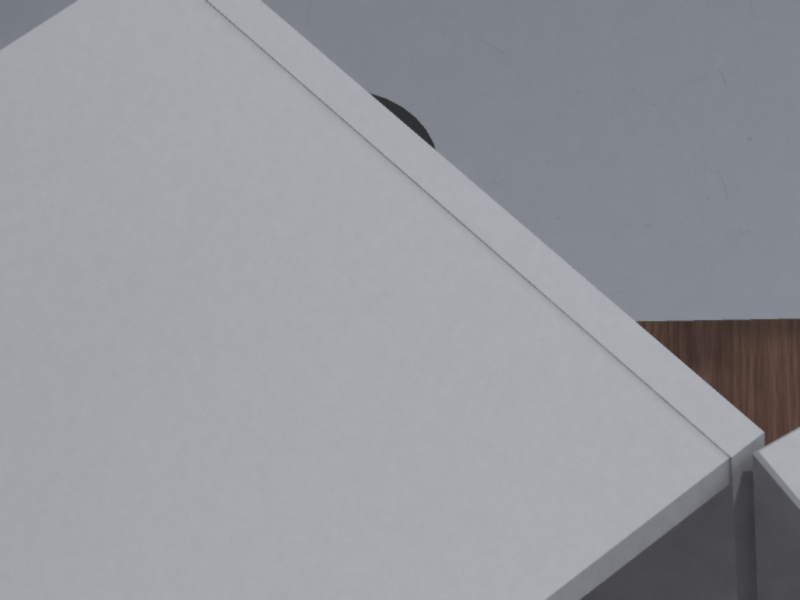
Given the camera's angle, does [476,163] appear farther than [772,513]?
Yes

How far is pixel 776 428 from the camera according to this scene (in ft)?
3.332

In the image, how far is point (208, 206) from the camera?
2.261ft

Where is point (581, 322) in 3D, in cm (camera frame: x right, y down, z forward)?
(4.0, 0.5, 65.6)

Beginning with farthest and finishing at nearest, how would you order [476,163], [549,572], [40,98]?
[476,163] → [40,98] → [549,572]

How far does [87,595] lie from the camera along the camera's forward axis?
0.627 meters

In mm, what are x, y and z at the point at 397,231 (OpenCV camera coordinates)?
(-1, -16, 678)

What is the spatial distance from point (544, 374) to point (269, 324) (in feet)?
0.210

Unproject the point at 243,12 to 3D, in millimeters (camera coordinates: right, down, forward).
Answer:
(-38, -70, 725)

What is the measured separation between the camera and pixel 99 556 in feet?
2.076

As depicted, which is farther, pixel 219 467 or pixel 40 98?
pixel 40 98

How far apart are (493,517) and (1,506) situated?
107mm

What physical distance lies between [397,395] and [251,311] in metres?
0.042

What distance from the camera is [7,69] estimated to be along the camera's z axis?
72.3 cm

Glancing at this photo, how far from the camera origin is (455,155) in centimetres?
216.6

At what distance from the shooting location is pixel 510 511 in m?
0.628

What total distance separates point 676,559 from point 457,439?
78mm

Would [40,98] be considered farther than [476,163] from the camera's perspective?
No

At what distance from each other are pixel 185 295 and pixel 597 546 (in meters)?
0.117

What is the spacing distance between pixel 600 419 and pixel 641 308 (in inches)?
56.20

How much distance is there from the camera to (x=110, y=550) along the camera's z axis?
633mm

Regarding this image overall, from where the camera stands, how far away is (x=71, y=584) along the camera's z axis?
62.9 centimetres

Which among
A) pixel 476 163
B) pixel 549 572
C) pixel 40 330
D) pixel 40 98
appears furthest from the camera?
pixel 476 163
